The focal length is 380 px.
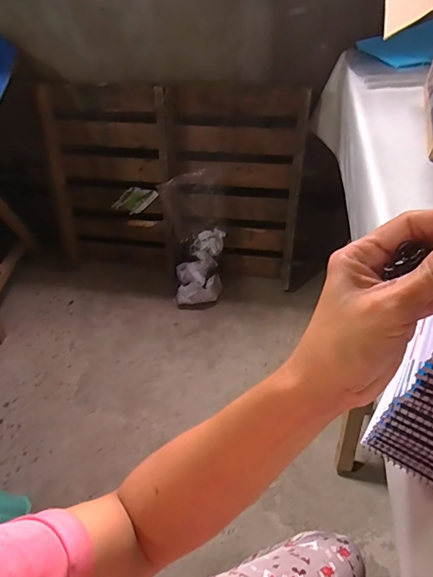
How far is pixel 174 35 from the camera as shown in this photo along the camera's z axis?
4.101 feet

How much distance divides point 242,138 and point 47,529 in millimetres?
1281

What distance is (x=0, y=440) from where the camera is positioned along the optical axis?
3.983 ft

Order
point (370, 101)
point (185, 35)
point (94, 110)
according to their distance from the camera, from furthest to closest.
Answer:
point (94, 110)
point (185, 35)
point (370, 101)

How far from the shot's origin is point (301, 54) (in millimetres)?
1189

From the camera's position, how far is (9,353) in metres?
1.381

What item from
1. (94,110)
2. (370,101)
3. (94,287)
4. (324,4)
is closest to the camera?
(370,101)

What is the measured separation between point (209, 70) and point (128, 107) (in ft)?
1.088

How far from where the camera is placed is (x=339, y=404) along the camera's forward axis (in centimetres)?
21.4

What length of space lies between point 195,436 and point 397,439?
0.200 meters

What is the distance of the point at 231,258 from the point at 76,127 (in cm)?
75.1

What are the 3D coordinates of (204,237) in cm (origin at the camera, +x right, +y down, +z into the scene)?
(-4.7, -19.4, 146.3)

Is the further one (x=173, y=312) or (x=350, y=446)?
(x=173, y=312)

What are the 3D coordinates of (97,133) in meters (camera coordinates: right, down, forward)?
(-0.435, -0.569, 1.406)

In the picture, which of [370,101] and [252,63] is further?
[252,63]

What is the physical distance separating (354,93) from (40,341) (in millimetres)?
1276

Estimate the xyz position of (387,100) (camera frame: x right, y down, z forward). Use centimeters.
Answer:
(39.8, -43.8, 89.2)

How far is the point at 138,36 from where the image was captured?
48.29 inches

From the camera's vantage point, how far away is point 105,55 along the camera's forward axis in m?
1.241

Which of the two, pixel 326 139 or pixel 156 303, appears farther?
pixel 156 303

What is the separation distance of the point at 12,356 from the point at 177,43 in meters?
1.213

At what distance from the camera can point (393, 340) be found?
0.628ft

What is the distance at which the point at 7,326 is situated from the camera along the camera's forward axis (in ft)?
4.730
